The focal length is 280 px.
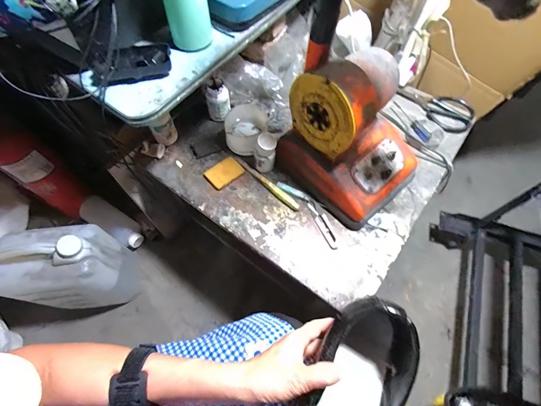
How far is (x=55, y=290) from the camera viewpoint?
23.92 inches

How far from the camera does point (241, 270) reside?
0.871m

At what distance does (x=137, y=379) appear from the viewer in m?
0.270

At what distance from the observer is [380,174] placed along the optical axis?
52.4cm

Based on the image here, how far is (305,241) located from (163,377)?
1.082 feet

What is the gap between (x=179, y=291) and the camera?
0.859 m

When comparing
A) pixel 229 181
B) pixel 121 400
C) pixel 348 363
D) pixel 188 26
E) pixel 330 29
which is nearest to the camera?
pixel 121 400

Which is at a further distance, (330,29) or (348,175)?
(348,175)

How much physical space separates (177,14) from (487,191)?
1.090m

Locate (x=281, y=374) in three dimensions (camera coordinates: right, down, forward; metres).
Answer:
(0.010, 0.168, 0.272)

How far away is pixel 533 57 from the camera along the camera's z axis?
634 mm

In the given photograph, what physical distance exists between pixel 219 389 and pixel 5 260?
1.982 feet

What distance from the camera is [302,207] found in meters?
0.569

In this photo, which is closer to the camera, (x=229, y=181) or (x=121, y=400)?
(x=121, y=400)

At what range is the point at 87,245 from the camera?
2.013 ft

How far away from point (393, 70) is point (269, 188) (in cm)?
28.9

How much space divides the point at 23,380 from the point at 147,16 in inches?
19.19

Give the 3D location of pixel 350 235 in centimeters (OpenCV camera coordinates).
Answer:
(15.1, 6.2, 54.1)

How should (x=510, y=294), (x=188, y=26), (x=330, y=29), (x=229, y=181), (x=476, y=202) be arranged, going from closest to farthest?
(x=330, y=29) < (x=188, y=26) < (x=229, y=181) < (x=510, y=294) < (x=476, y=202)

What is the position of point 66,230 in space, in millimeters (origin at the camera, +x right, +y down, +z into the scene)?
(-473, 65, 633)

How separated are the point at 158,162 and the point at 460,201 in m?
0.990

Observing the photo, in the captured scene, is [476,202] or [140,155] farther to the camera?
[476,202]

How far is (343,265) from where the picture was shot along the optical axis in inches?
20.38
